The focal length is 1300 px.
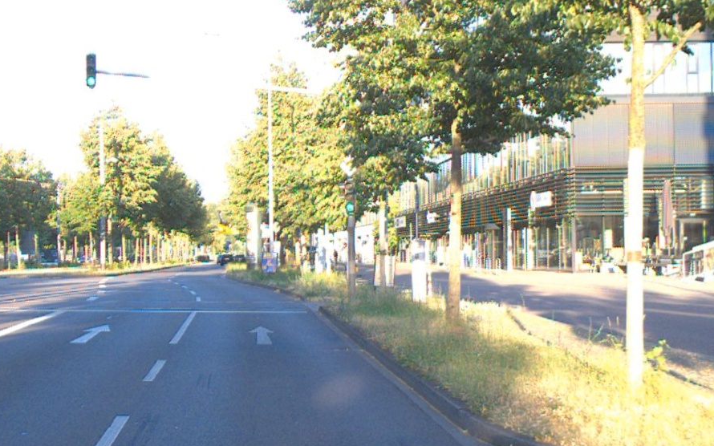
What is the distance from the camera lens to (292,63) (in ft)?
217

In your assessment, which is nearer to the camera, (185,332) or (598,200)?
(185,332)

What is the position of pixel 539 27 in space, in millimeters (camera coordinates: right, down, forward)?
(1746, -1787, 12603)

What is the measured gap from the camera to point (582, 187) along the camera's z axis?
64.9 meters

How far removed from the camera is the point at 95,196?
75.7 metres

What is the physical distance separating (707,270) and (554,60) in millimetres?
30225

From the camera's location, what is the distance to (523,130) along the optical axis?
73.3ft

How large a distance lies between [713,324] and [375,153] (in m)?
8.54

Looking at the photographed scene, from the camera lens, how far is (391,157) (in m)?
28.9

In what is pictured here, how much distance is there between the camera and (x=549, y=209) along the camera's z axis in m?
70.3

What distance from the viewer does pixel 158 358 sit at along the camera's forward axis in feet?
57.6

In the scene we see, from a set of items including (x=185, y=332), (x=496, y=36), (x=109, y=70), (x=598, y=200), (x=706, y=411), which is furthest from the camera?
(x=598, y=200)

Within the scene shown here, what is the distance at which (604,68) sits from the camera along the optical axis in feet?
67.5

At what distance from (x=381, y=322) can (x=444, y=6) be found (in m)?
5.01

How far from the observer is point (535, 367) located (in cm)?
1380

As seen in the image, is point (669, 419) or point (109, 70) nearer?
point (669, 419)

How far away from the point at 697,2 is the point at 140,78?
79.6 feet

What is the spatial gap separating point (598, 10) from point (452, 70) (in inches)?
336

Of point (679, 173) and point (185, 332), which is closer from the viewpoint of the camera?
point (185, 332)

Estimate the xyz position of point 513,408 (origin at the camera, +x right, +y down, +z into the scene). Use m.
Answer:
(1.31, 1.48, 10.96)

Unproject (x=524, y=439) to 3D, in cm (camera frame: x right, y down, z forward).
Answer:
(127, 157, 997)

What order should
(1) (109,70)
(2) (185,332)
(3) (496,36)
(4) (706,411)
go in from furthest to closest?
1. (1) (109,70)
2. (2) (185,332)
3. (3) (496,36)
4. (4) (706,411)

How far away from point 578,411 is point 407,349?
6224 millimetres
